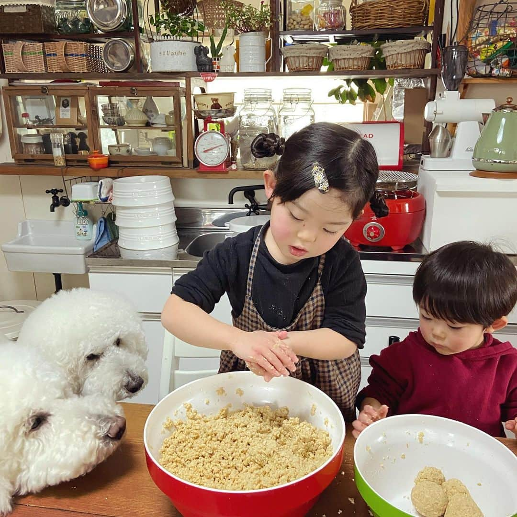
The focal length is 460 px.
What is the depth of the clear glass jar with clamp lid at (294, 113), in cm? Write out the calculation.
Endpoints: (285, 88), (285, 140)
Physical size: about 24.4 cm
Apparent size = 140 - 88 = 52 px
Distance from the camera = focal length * physical size / apparent size = 460 * 24.4 / 52 = 215.8 cm
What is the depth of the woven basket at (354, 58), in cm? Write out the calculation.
Endpoints: (328, 58), (373, 57)
Physical size: about 19.3 cm
Apparent size = sqrt((373 - 328)^2 + (58 - 57)^2) = 45 px
Distance from the camera = focal length * physical size / apparent size = 460 * 19.3 / 45 = 197.3 cm
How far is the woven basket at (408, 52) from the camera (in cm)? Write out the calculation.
Endpoints: (382, 56), (430, 50)
Physical size: about 20.7 cm
Apparent size = sqrt((430 - 382)^2 + (56 - 50)^2) = 48 px
Distance from the camera = focal length * physical size / apparent size = 460 * 20.7 / 48 = 198.4 cm
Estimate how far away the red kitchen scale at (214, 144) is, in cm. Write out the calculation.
Endpoints: (208, 117), (208, 172)
Physical size: about 25.6 cm
Apparent size = 172 - 117 = 55 px
Distance from the camera = focal length * physical size / apparent size = 460 * 25.6 / 55 = 214.1 cm
